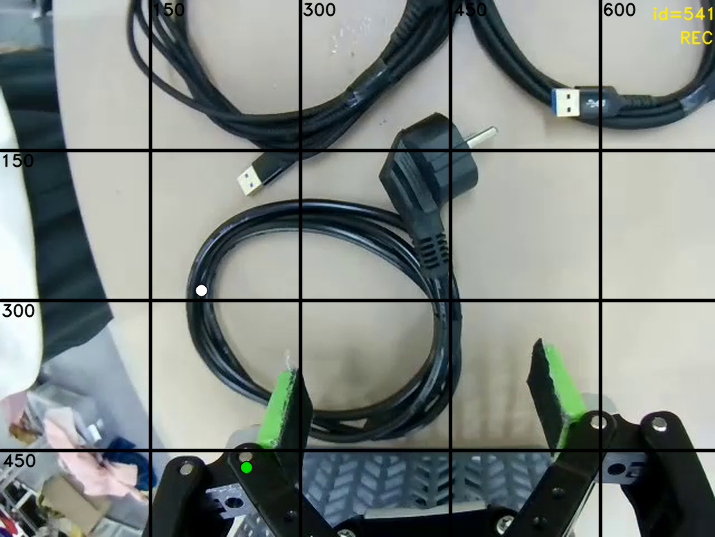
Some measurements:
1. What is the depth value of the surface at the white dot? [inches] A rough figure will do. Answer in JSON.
{"estimate_in": 9}
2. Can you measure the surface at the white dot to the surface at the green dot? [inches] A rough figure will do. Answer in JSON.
{"estimate_in": 6}
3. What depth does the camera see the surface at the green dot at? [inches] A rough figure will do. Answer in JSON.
{"estimate_in": 4}
